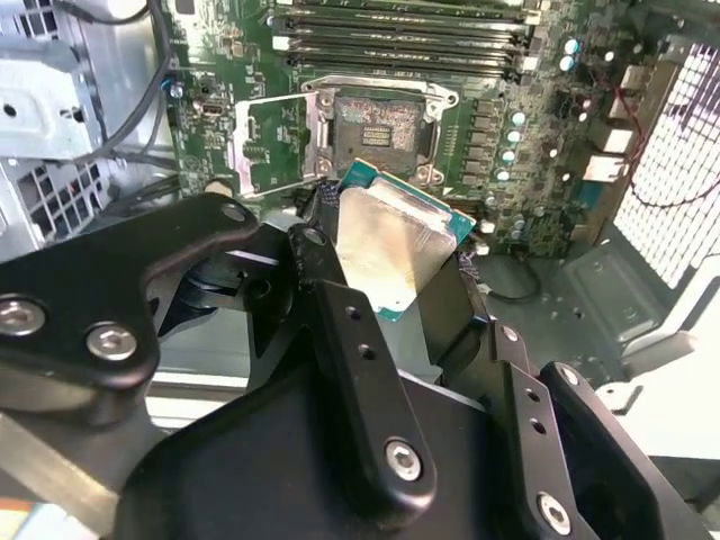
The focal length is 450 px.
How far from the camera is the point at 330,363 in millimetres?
75

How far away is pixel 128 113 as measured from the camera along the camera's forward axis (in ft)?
1.032

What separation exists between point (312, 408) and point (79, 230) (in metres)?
0.313

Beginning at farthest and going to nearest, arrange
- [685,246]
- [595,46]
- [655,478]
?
[595,46] → [685,246] → [655,478]

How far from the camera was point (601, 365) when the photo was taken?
0.253 m

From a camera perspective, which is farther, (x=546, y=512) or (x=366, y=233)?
(x=366, y=233)

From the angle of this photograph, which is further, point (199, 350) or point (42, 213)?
point (42, 213)

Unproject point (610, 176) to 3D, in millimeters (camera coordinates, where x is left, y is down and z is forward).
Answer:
(-165, -60, 289)

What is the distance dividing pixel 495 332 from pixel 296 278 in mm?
54

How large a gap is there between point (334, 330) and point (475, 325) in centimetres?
5.9

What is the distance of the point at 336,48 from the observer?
274mm

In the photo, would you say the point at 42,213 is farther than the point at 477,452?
Yes

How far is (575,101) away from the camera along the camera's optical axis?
0.945 feet

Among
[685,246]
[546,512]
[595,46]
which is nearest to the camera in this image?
[546,512]

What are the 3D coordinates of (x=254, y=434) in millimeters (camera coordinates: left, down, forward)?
(14, 23, 62)

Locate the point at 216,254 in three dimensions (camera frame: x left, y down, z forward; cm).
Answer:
(3.0, -0.3, 9.6)

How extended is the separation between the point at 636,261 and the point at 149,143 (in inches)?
13.44

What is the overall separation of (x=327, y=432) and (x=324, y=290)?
0.095ft

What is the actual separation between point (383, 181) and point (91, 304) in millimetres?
93

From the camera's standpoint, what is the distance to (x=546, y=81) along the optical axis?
0.283 m

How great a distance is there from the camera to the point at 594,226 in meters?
0.317

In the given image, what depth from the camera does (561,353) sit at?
0.908 ft

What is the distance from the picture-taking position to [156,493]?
0.169 ft
